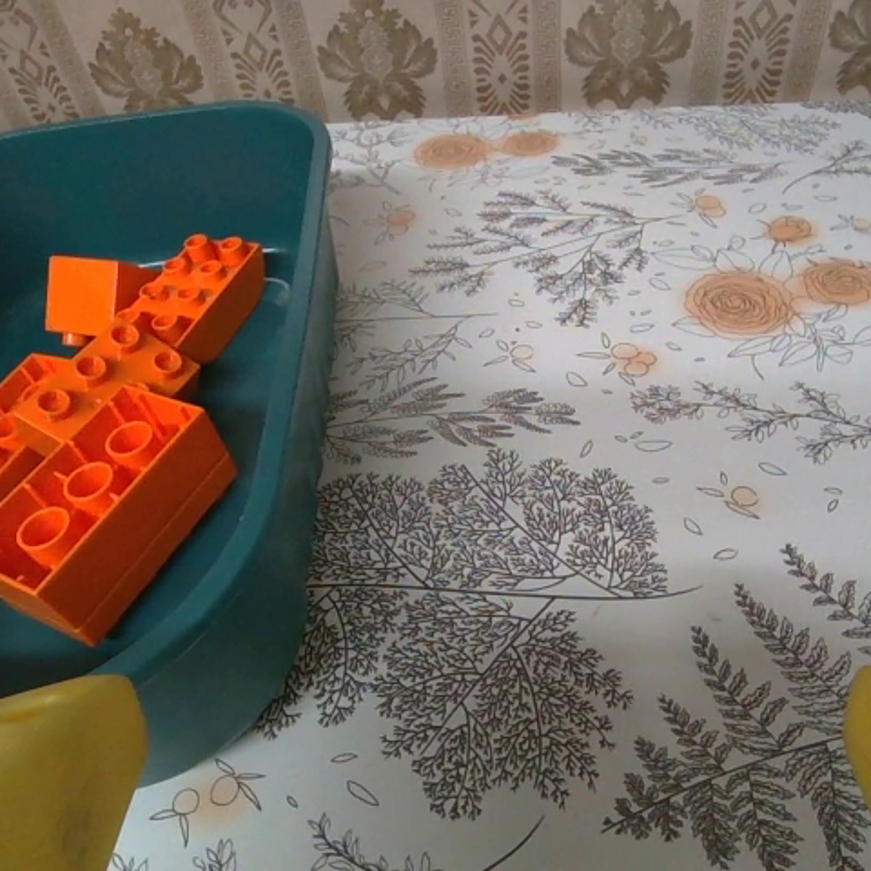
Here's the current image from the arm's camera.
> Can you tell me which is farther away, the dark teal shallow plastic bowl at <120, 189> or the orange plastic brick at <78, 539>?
The dark teal shallow plastic bowl is deeper.
